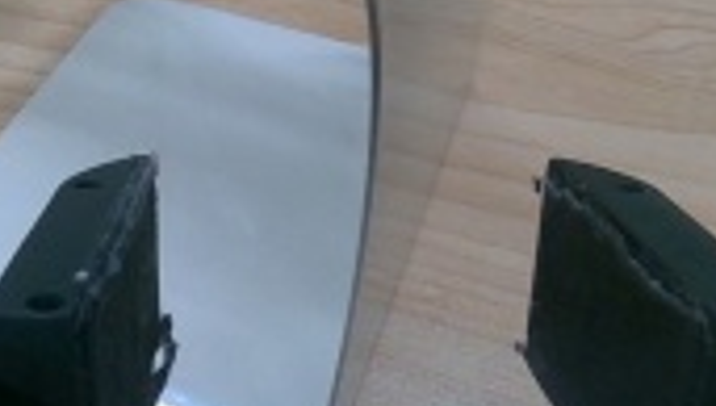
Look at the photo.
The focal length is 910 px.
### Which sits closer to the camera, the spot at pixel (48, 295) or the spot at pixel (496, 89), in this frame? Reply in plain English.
I'd say the spot at pixel (48, 295).

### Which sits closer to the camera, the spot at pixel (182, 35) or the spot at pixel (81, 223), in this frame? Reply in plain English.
I'd say the spot at pixel (81, 223).

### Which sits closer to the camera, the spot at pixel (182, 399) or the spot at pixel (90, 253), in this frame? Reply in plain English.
I'd say the spot at pixel (90, 253).

